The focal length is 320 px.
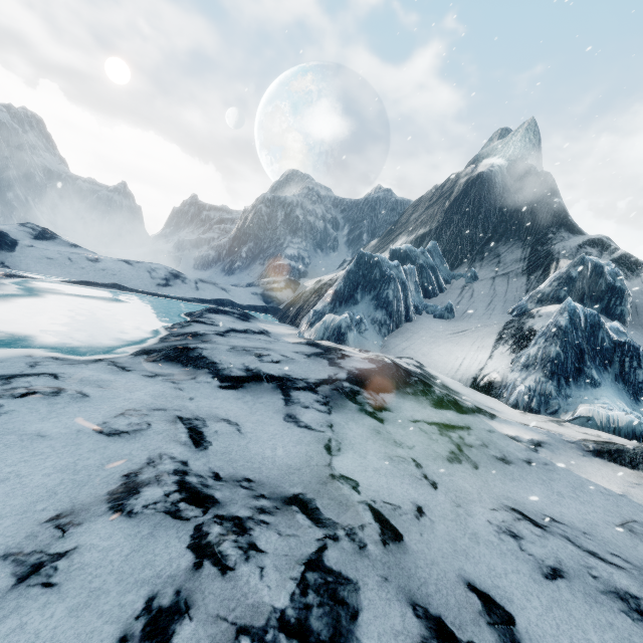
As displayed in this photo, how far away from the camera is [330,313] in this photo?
22453 millimetres

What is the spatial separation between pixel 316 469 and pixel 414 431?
12.4 feet

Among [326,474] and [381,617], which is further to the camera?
[326,474]

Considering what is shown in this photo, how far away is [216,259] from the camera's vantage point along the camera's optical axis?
66188 millimetres

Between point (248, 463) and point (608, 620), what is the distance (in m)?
5.22

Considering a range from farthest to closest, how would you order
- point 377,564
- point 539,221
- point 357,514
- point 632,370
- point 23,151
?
point 23,151 → point 539,221 → point 632,370 → point 357,514 → point 377,564

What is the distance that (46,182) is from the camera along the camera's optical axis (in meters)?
73.9

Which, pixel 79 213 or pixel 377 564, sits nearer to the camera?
pixel 377 564

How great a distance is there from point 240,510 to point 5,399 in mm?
4978

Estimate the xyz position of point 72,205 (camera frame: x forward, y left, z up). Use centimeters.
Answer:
(7775, 6013, 2806)

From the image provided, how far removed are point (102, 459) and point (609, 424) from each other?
16.0 m

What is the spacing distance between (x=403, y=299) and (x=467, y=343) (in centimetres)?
614

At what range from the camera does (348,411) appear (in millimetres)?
8812

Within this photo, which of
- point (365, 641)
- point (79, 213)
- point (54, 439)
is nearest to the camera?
point (365, 641)

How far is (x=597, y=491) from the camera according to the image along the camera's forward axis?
763 centimetres

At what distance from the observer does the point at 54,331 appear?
13.2m

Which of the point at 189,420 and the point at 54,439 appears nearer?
the point at 54,439

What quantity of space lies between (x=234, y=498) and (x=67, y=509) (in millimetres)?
1845

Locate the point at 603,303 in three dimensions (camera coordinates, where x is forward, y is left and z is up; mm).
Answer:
(22812, -19997, 1248)

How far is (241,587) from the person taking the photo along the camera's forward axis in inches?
113

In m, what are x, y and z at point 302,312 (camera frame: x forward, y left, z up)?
(27.36, 1.58, 0.73)

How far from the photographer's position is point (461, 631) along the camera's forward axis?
3287mm

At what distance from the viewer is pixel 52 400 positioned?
6.09 metres
